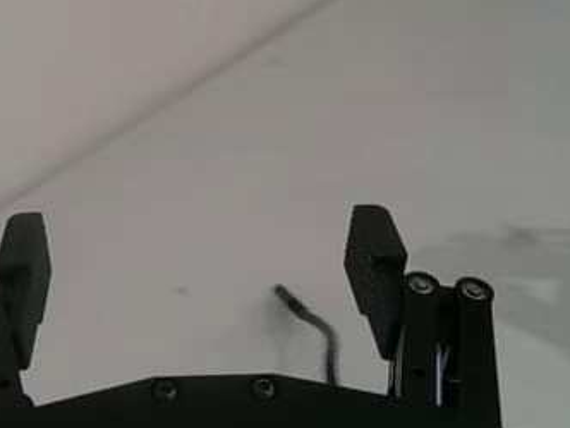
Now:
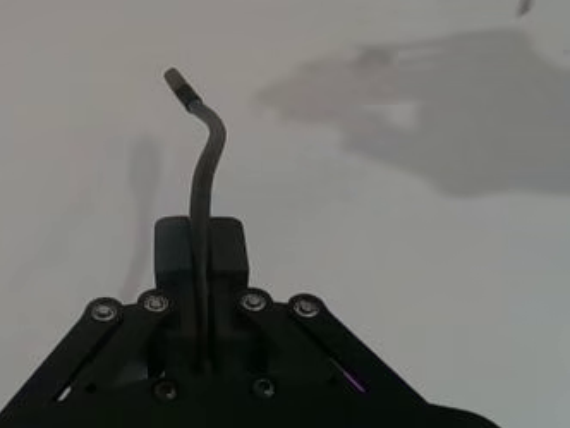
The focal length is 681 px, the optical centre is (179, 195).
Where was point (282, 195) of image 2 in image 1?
hidden
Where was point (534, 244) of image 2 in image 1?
out of view
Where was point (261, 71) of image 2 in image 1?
[418, 237]
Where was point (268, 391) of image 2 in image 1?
on the gripper
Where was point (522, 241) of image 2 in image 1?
out of view
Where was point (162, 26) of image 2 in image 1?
[332, 189]
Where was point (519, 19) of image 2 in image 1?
out of view
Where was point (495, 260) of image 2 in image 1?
out of view
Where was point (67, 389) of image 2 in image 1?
on the gripper
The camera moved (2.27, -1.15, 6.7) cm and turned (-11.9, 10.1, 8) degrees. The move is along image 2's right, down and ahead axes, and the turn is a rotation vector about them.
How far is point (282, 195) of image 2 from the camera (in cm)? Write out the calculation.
Match in image 1: hidden, so can't triangulate
Depth by eye ≈ 27.0 cm
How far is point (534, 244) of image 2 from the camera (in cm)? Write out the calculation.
Match in image 1: out of view, so can't triangulate
Depth by eye ≈ 23.4 cm
